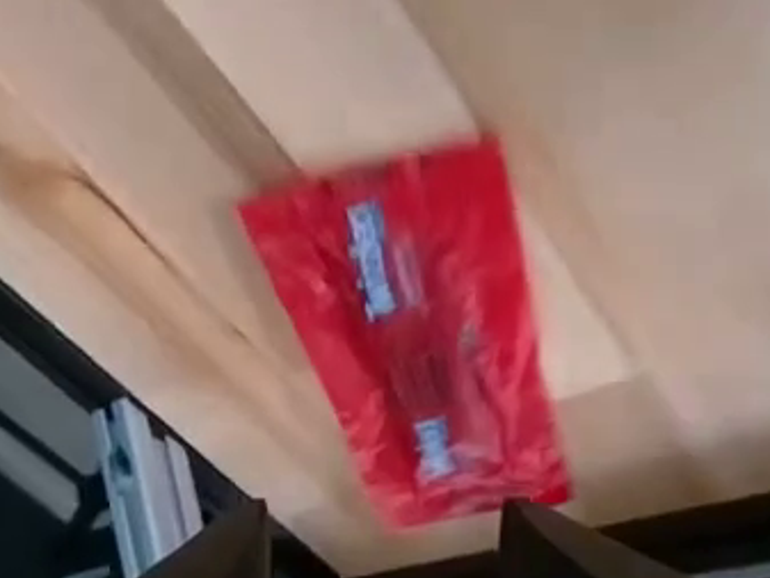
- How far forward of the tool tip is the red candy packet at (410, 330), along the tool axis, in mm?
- 62mm
